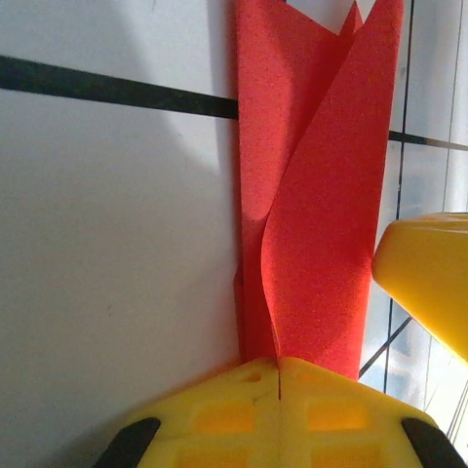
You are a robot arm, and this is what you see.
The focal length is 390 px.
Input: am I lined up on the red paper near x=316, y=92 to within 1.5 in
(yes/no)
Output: No
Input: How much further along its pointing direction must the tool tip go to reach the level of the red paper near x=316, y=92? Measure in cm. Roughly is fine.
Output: Approximately 4 cm
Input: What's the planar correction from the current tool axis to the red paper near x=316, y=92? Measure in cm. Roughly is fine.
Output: Right by 1 cm and up by 6 cm
